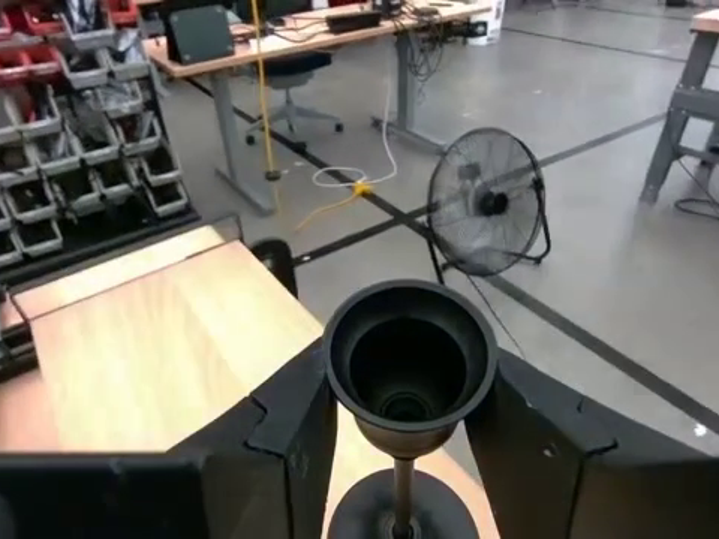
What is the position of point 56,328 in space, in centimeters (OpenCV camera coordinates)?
(-25.2, 4.9, 39.3)

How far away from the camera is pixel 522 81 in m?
3.982

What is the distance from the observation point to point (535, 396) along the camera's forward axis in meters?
0.073

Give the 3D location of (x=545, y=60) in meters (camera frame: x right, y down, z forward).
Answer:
(1.697, -1.904, 4.449)

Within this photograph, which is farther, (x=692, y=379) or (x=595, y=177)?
(x=595, y=177)

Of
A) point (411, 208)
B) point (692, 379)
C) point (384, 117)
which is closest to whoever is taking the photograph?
point (692, 379)

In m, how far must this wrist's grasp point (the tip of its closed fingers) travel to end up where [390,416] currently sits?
0.015

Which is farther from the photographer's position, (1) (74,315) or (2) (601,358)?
(2) (601,358)

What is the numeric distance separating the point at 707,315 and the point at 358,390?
82.90 inches

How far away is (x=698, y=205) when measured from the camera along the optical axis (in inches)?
93.36

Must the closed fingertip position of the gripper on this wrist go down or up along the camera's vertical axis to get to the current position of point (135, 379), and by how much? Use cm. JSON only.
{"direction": "down", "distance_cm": 6.1}

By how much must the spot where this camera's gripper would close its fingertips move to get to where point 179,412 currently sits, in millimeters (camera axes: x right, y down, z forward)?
(-129, 77, 212)

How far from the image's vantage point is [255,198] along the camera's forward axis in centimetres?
254.1

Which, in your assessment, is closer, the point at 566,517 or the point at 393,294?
the point at 566,517

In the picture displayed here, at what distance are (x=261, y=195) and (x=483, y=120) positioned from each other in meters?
1.693

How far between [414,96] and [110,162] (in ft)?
6.161

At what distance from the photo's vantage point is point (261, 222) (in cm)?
241.2

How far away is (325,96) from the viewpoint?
386.5 centimetres

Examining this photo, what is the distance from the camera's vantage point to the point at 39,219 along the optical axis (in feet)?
6.332

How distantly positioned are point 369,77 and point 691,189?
264.4cm

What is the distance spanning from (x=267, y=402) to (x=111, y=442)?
29.0 centimetres

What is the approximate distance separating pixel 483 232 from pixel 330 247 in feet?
2.264

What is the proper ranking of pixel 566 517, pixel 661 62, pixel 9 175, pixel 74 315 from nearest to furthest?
1. pixel 566 517
2. pixel 74 315
3. pixel 9 175
4. pixel 661 62

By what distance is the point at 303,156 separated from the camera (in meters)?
3.019

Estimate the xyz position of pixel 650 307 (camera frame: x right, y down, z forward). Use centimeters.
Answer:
(108.4, 14.3, 182.0)

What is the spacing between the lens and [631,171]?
2.682 m

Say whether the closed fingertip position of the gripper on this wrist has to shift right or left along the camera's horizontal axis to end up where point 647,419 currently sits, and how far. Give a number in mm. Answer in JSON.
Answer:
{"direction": "right", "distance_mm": 846}
